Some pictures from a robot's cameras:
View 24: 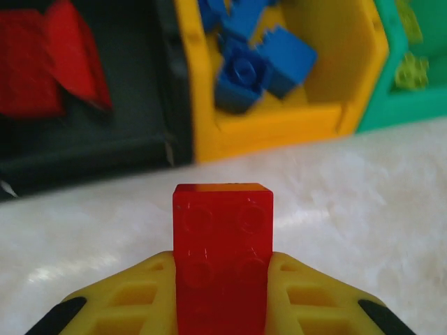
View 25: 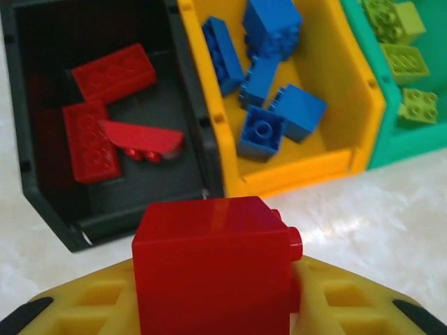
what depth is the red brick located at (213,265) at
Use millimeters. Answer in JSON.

{"answer_mm": 65}

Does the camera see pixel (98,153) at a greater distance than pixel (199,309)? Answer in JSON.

{"answer": true}

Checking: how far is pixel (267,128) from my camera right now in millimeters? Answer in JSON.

{"answer_mm": 218}

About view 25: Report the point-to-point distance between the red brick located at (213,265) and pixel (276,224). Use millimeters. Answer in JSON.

{"answer_mm": 19}

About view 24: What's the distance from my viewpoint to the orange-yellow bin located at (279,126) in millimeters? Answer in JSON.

{"answer_mm": 180}

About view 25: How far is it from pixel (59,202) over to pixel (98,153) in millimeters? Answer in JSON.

{"answer_mm": 53}

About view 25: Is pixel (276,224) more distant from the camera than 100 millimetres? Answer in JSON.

{"answer": false}

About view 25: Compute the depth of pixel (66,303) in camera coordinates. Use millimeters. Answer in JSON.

{"answer_mm": 61}

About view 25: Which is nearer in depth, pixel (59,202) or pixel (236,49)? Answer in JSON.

{"answer": "pixel (59,202)"}

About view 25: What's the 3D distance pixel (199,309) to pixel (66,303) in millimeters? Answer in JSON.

{"answer_mm": 30}

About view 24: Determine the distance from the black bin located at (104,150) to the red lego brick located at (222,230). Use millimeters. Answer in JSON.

{"answer_mm": 99}

